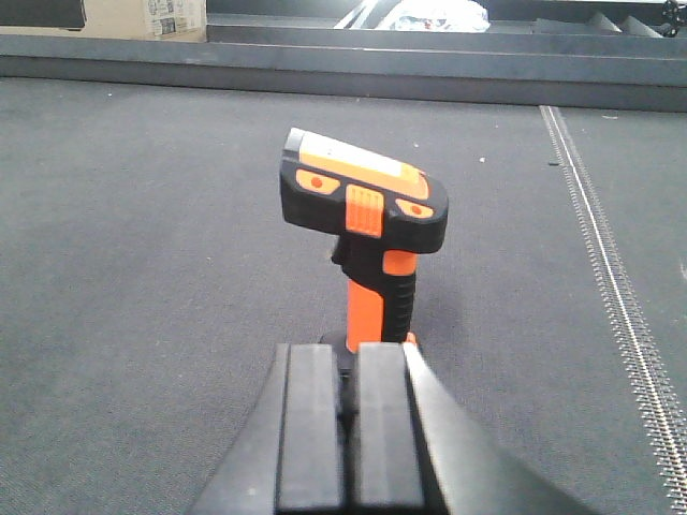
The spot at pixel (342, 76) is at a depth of 0.875 meters.
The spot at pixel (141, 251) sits 0.535 meters from the camera.
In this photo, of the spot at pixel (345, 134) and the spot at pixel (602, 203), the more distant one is the spot at pixel (345, 134).
